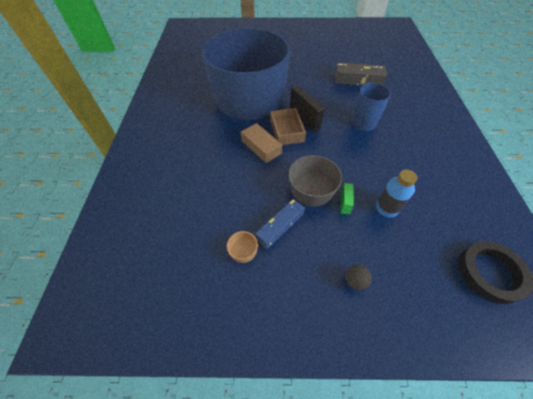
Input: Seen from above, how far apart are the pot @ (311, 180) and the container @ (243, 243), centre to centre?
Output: Roughly 0.207 m
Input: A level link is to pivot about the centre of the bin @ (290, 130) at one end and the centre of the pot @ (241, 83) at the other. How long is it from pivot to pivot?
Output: Roughly 0.172 m
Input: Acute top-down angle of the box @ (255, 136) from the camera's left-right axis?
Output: Roughly 51 deg
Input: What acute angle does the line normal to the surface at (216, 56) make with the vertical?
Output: Roughly 87 deg
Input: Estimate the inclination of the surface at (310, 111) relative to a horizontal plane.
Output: Roughly 89 deg
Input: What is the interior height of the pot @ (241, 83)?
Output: Roughly 0.134 m
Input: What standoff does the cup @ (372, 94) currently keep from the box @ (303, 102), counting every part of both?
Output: Roughly 0.087 m
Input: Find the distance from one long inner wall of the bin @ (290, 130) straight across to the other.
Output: Roughly 0.059 m
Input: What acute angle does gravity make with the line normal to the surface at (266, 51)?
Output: Roughly 87 deg
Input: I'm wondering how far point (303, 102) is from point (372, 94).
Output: Roughly 0.178 m
